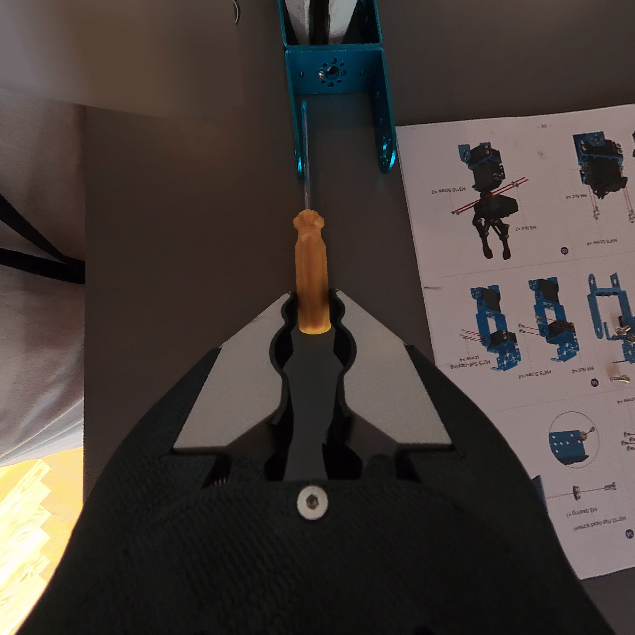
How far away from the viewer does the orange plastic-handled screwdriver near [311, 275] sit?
Approximately 14.1 centimetres
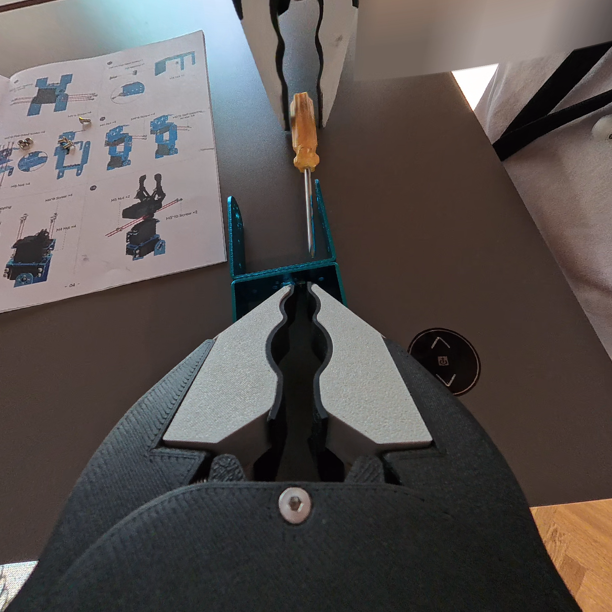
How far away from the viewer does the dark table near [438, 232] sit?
Approximately 17.2 centimetres
